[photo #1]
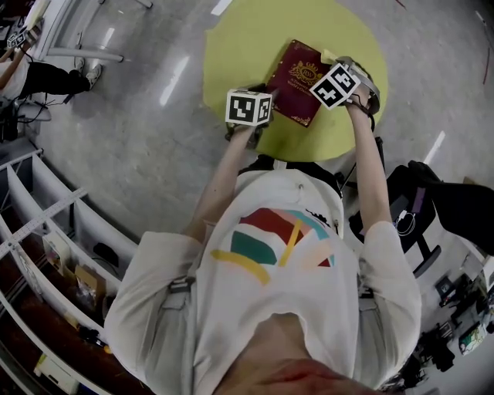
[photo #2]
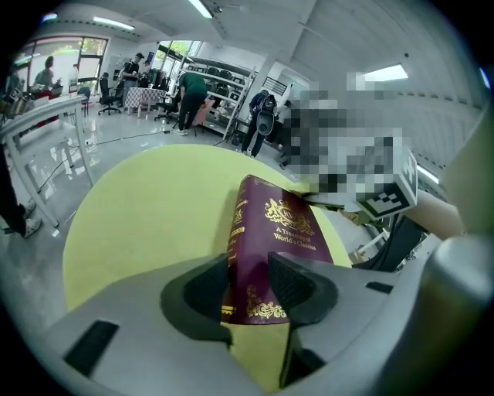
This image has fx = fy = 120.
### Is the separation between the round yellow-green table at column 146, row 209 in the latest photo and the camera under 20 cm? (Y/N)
Y.

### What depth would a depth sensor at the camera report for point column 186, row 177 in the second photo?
20.2 cm.

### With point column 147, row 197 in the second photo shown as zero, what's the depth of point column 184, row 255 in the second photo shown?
-2.2 cm.

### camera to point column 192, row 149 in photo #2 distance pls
28.2 cm.

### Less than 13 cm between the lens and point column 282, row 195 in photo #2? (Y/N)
N.

